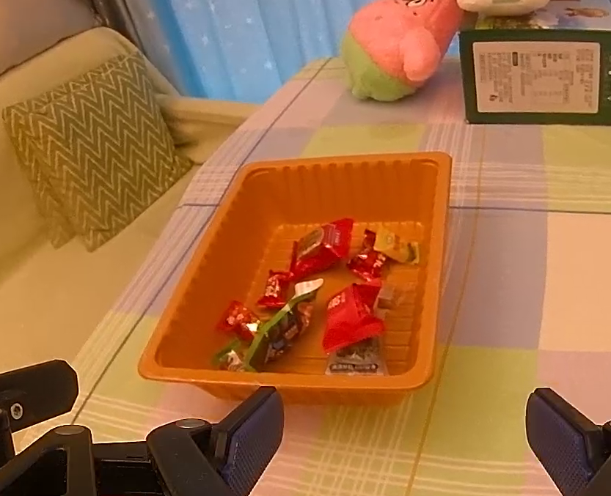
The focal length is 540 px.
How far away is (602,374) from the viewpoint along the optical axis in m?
0.352

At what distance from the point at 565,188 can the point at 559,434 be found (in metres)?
0.484

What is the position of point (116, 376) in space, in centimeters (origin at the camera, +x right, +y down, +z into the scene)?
(-17.6, 11.4, 47.6)

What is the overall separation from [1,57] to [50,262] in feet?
1.831

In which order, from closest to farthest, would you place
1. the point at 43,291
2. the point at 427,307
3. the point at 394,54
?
the point at 427,307
the point at 394,54
the point at 43,291

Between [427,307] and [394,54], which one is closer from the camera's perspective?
[427,307]

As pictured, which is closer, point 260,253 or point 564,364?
point 564,364

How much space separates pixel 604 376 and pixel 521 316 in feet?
0.285

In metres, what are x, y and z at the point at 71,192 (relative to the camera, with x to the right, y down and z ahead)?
(-0.575, -0.136, 1.253)

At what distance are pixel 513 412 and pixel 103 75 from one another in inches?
50.48

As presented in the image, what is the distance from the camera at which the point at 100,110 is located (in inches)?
50.18

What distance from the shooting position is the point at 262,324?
444mm

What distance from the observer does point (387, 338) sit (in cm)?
43.2

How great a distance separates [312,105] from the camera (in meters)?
0.801

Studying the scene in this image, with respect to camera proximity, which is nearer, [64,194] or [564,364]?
[564,364]

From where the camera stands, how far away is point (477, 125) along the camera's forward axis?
0.651 metres

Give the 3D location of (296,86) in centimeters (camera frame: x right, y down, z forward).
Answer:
(-2.0, -26.2, 87.3)

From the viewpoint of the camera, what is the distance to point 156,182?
4.567 ft

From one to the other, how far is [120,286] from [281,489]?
88.9 centimetres

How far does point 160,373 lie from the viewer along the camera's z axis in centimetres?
37.9

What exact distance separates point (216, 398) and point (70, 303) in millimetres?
850

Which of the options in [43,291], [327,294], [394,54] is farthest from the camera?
[43,291]

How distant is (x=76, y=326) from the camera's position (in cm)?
108.3
